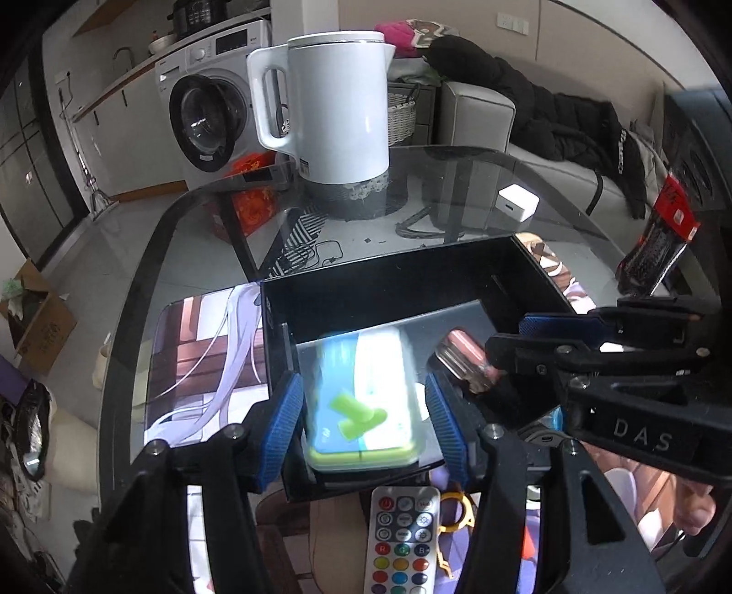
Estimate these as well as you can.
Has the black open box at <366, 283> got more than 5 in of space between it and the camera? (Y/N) Y
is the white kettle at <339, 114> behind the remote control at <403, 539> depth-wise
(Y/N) Y
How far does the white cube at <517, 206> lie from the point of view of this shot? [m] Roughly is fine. 0.31
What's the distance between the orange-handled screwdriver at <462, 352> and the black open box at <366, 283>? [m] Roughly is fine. 0.08
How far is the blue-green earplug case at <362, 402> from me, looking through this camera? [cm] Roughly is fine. 11
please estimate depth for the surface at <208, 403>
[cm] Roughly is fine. 18
